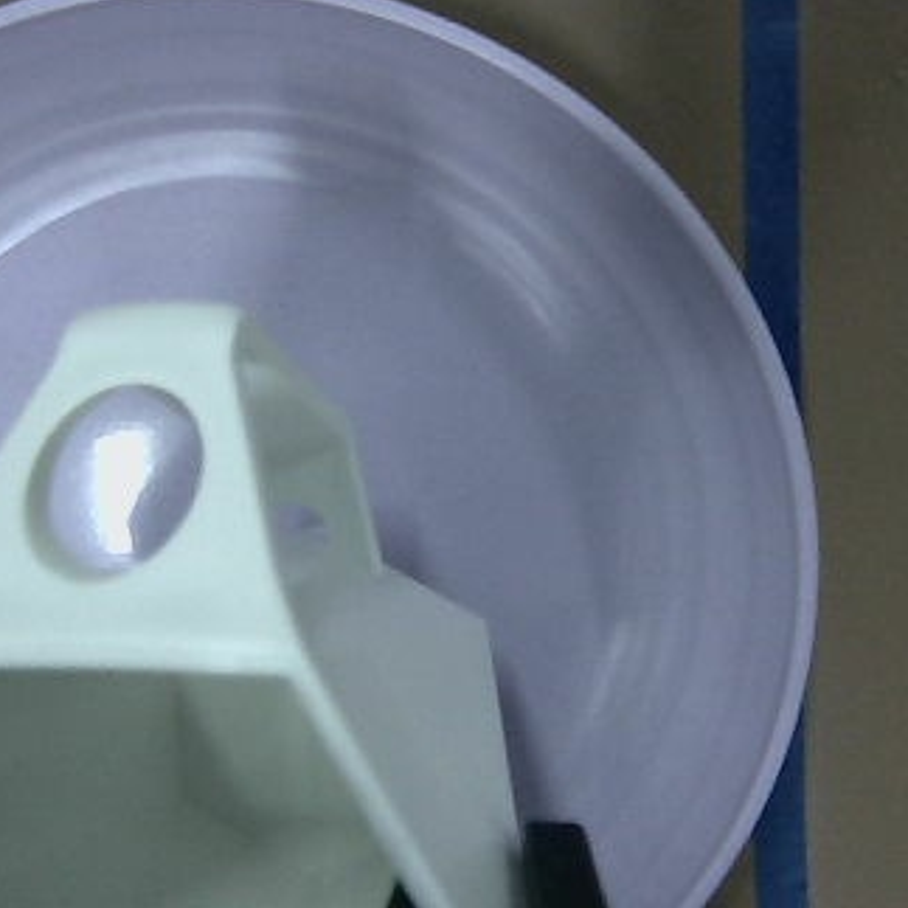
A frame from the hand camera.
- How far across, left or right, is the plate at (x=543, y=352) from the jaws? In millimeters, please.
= right 13
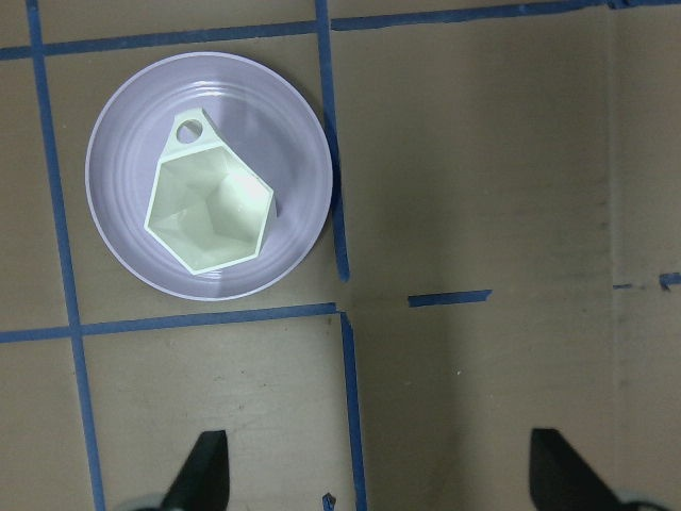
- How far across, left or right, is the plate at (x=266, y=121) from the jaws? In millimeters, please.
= left 77
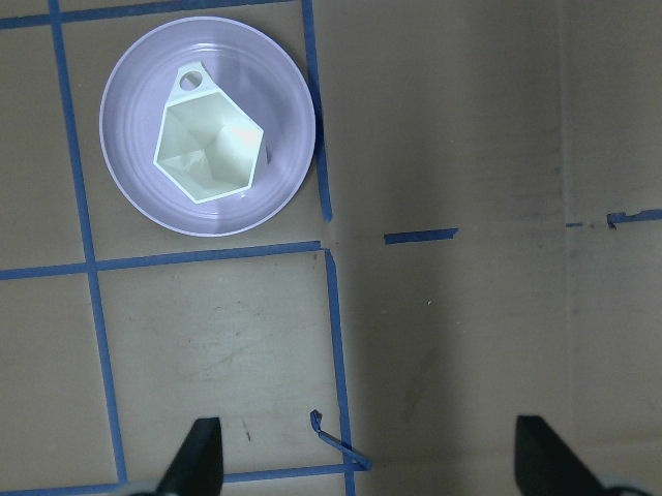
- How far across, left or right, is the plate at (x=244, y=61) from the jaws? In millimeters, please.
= left 97
